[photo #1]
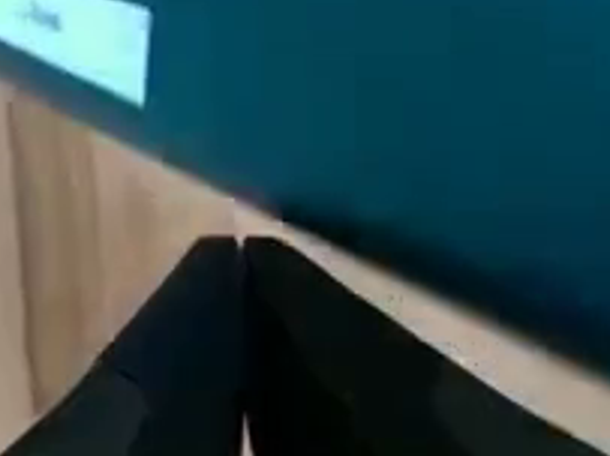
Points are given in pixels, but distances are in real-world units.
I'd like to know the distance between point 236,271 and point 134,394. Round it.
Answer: roughly 3 centimeters
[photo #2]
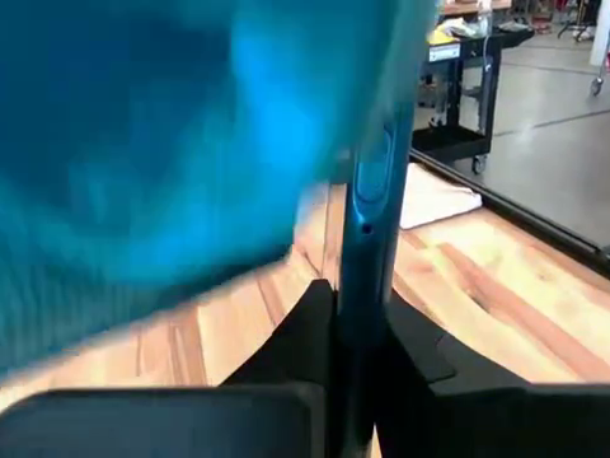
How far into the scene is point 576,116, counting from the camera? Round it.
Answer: roughly 360 centimeters
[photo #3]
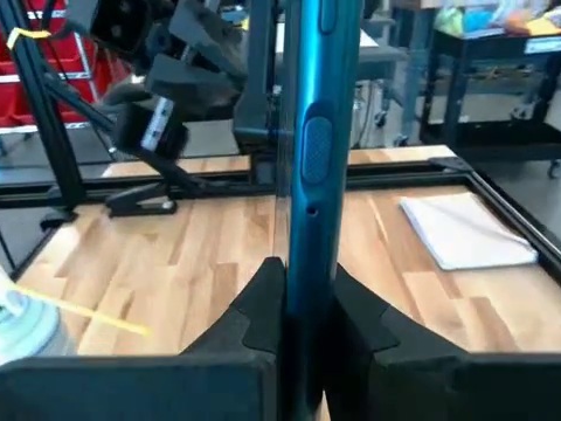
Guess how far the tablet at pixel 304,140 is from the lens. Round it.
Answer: roughly 7 centimeters
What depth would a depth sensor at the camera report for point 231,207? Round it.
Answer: roughly 70 centimeters
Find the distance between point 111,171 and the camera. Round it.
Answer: roughly 83 centimeters
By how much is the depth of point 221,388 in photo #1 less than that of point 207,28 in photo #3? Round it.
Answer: 20 centimeters
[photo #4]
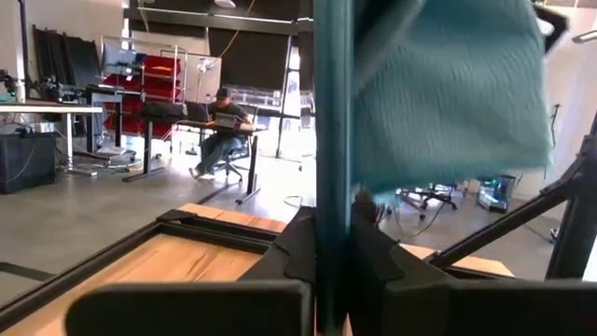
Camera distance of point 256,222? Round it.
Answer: roughly 72 centimeters
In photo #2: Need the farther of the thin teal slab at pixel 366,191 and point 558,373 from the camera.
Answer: point 558,373
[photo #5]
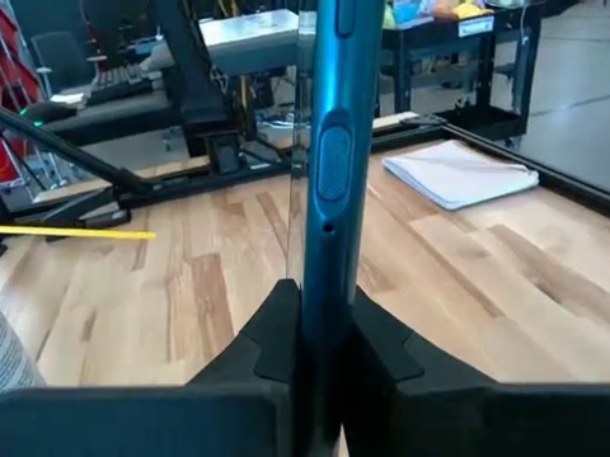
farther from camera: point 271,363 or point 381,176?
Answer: point 381,176
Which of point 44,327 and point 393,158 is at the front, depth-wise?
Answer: point 44,327
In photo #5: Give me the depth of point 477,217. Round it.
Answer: roughly 50 centimeters
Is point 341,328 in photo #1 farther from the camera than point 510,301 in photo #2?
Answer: no
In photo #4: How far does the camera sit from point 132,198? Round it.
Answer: roughly 328 centimeters
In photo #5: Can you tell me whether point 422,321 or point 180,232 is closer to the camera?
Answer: point 422,321
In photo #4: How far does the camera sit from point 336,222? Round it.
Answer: roughly 8 centimeters
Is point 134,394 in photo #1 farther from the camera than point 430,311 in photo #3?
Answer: no
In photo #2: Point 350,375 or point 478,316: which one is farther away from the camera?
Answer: point 478,316
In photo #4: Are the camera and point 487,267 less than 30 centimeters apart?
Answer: no
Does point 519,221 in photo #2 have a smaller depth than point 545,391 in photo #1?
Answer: no
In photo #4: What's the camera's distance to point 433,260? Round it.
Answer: roughly 55 centimeters
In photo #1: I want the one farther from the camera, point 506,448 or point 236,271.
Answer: point 236,271
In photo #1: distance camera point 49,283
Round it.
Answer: roughly 25 centimeters
